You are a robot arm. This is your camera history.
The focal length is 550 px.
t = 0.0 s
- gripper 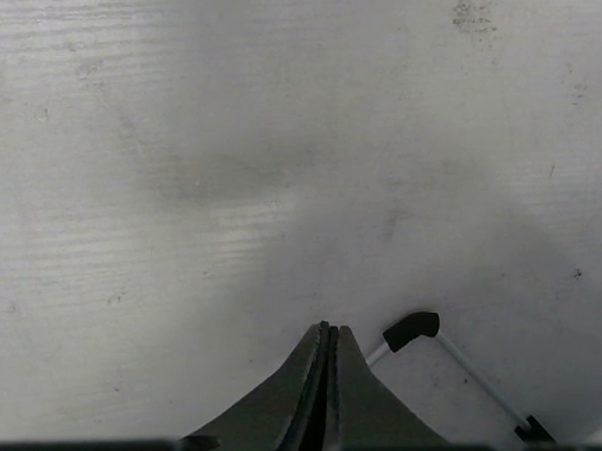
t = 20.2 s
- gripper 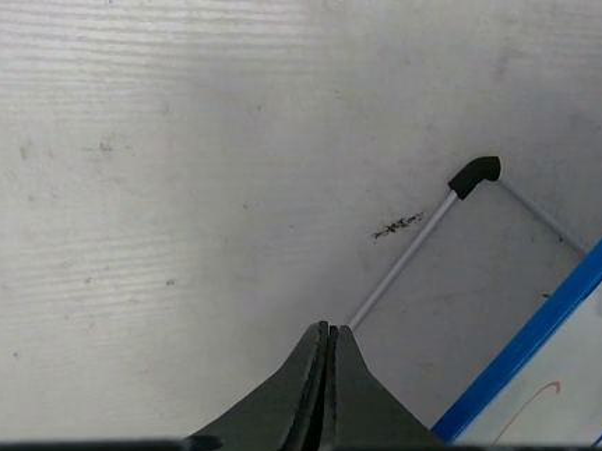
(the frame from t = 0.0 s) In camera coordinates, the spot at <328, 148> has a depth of 21.1 centimeters.
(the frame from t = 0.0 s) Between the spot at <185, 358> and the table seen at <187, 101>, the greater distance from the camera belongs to the spot at <185, 358>.
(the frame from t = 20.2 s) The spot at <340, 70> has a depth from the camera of 24.0 centimeters.
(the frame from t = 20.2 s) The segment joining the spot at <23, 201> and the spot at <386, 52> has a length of 16.4 centimeters.
